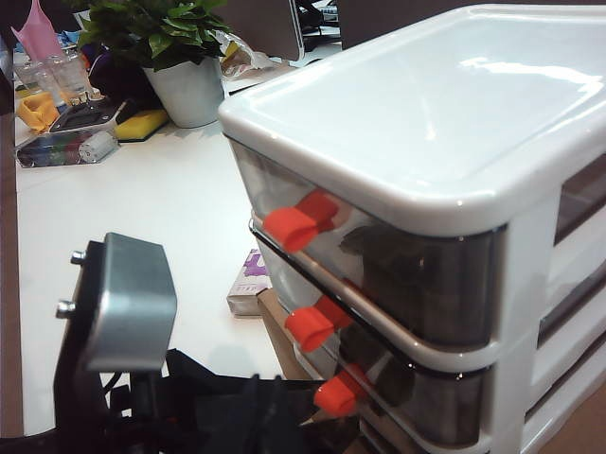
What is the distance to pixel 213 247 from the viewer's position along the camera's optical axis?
0.529 m

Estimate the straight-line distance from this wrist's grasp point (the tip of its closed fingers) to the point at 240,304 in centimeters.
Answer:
32.2

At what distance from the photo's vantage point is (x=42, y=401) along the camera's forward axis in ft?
1.265

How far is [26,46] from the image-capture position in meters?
1.445

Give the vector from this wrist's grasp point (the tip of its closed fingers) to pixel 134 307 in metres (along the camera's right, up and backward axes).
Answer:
(-0.043, 0.013, -0.033)

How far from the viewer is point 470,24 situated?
8.17 inches

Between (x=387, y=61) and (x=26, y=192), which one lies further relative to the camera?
(x=26, y=192)

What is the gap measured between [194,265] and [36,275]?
220mm

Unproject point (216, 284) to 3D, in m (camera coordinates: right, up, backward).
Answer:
(-0.101, -0.064, -0.471)

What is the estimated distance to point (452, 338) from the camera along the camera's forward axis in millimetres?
124

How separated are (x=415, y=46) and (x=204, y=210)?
45.8 centimetres

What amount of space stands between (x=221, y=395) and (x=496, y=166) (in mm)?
157

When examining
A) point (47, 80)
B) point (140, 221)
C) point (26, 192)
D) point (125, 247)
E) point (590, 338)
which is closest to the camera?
point (125, 247)

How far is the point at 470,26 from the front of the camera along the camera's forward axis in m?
0.205

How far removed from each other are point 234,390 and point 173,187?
0.530 m

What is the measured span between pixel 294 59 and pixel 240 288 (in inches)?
31.91

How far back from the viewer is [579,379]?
20.3cm

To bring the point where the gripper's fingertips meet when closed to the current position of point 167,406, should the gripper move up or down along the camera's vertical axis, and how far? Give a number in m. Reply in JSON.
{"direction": "down", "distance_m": 0.043}

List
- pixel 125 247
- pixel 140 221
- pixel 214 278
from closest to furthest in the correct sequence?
pixel 125 247 → pixel 214 278 → pixel 140 221

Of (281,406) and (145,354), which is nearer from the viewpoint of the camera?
(281,406)

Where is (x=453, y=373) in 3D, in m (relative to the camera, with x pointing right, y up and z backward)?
(0.044, -0.045, -0.131)

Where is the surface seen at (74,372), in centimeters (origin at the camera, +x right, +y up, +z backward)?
(-6.9, -4.3, -12.8)

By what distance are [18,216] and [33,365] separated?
0.381m

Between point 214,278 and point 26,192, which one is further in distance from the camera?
point 26,192

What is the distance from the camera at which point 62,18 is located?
2.591m

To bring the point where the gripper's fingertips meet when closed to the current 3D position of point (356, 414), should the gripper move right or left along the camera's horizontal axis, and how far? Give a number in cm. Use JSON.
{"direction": "right", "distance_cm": 3.1}

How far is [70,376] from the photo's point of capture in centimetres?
12.9
